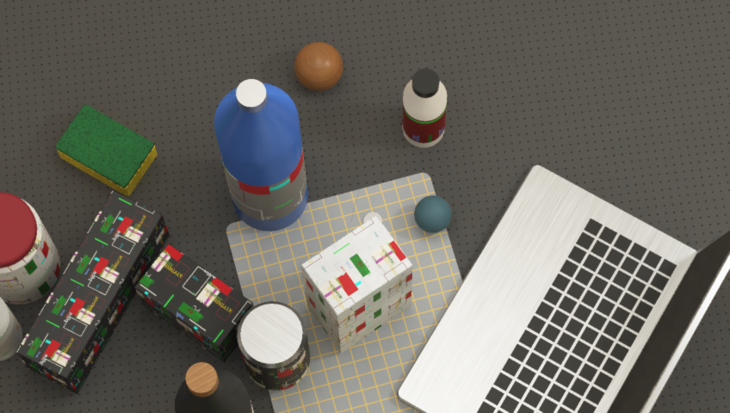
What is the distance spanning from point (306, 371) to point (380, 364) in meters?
0.083

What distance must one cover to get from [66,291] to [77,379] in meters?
0.100

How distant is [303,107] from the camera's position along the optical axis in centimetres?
221.6

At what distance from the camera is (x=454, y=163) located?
7.190ft

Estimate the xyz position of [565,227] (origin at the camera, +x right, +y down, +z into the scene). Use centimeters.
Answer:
(22.8, 2.4, 215.0)

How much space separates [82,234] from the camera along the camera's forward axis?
7.118 feet

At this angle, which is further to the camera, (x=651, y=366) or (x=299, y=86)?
(x=299, y=86)

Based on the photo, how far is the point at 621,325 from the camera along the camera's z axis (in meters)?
2.112

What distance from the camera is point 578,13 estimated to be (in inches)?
88.62

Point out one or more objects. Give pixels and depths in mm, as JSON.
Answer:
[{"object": "ball", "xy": [318, 66], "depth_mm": 2174}, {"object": "bottle", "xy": [262, 155], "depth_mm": 1941}]

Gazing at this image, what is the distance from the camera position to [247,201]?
6.822ft

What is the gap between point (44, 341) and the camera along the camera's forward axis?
2.051m

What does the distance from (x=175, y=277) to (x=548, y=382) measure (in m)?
0.428

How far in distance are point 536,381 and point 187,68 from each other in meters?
0.555

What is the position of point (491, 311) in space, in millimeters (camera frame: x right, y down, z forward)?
(142, 117, 2119)

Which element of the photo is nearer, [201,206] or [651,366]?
[651,366]

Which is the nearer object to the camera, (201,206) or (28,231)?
(28,231)

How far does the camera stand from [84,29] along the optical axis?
2.252 m
